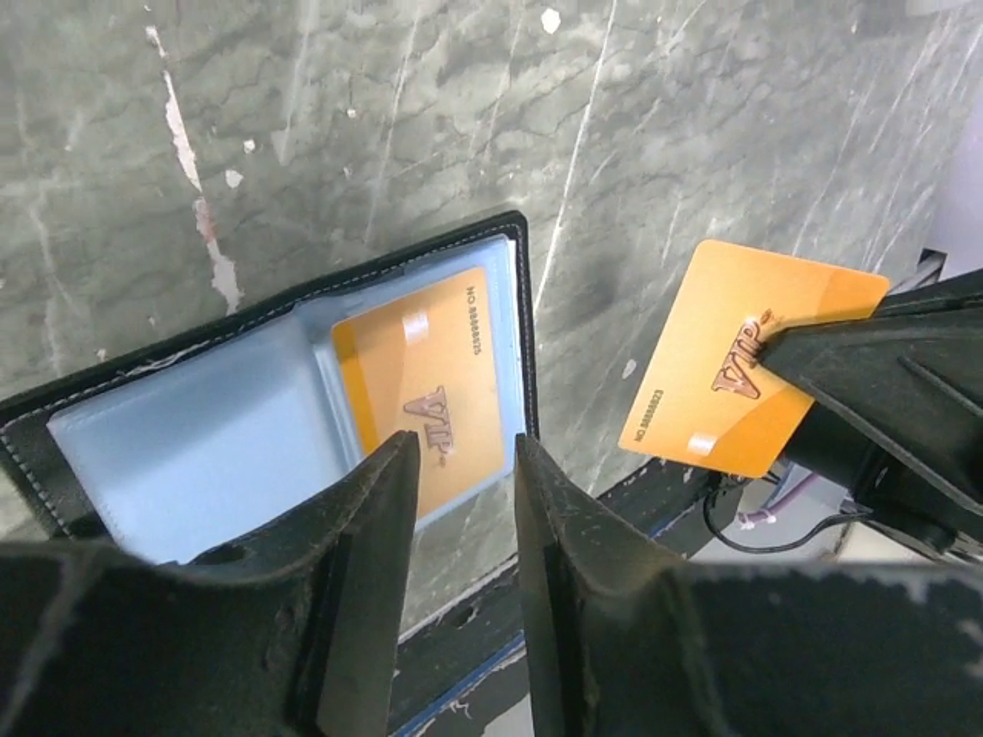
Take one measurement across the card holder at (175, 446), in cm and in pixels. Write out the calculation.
Actual size ≈ 15.9 cm
Edges: (39, 518), (532, 346)
Apparent size = sqrt((532 - 39)^2 + (518 - 346)^2) = 522 px
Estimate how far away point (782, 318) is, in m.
0.177
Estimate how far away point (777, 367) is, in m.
0.181
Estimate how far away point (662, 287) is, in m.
0.287
